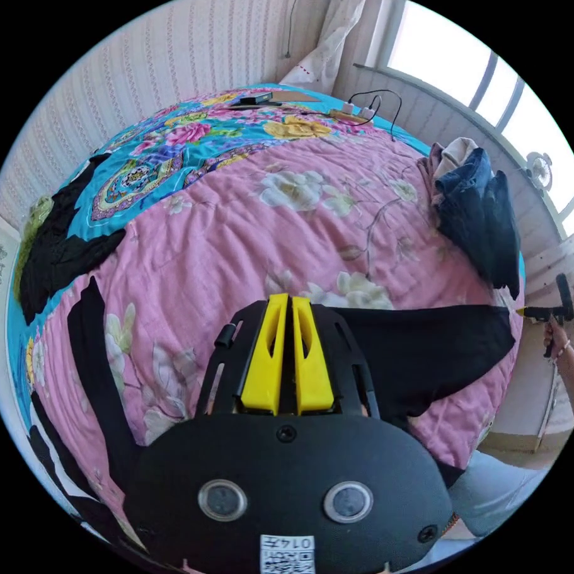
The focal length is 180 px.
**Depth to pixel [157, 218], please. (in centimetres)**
35.5 cm.

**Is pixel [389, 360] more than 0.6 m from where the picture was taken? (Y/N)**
N.

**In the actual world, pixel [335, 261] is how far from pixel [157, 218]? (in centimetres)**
43.5 cm.

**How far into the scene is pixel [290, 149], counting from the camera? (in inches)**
19.8 in.

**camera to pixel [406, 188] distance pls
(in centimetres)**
47.3 cm.

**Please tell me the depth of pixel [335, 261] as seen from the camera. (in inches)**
13.3 in.

